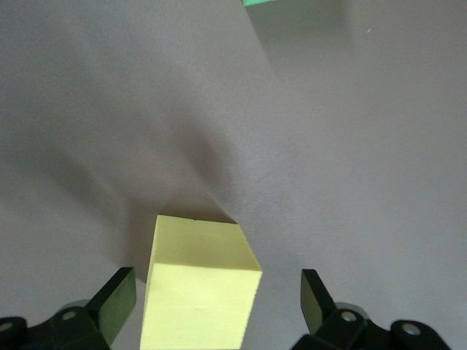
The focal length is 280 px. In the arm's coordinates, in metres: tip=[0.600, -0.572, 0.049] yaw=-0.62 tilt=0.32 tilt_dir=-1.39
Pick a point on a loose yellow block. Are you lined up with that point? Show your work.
Loose yellow block: at (201, 291)
Going straight down, the gripper lands at: (218, 284)
Offset right in the picture ≈ -0.010 m
Offset up in the picture ≈ 0.002 m
Picture right, in the arm's axes = (cos(yaw), sin(yaw)) = (cos(-0.62), sin(-0.62)) = (0.814, -0.581)
Picture up, in the arm's axes = (-sin(yaw), cos(yaw)) = (0.581, 0.814)
Move = offset right * picture right + offset up * picture up = -0.010 * (0.814, -0.581) + 0.002 * (0.581, 0.814) = (-0.007, 0.007) m
New position = tip + move = (0.600, -0.572) + (-0.007, 0.007) = (0.593, -0.565) m
Distance to move = sqrt((-0.007)^2 + 0.007^2) = 0.010 m
Lined up (within 0.02 m)? 0.010 < 0.02, so yes
